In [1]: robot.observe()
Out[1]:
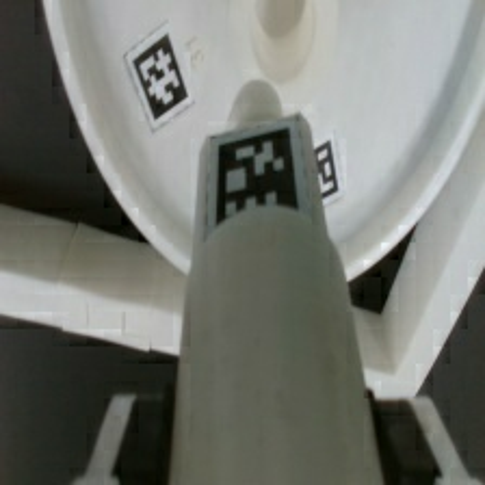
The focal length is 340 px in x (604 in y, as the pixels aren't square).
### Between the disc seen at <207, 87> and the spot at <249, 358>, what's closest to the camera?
spot at <249, 358>

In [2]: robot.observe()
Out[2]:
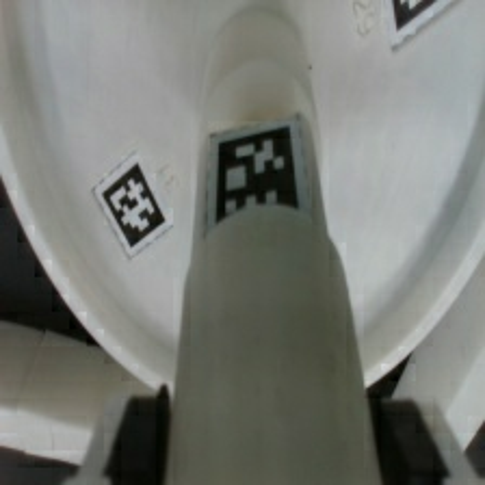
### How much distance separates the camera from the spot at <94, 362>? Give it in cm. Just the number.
18.8

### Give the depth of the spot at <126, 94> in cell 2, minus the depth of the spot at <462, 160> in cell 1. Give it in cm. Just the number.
-4.1

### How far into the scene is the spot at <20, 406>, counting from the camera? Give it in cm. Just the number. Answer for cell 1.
27.2

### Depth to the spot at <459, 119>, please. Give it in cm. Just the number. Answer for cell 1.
16.7

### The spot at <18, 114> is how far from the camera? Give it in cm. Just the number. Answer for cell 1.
17.9

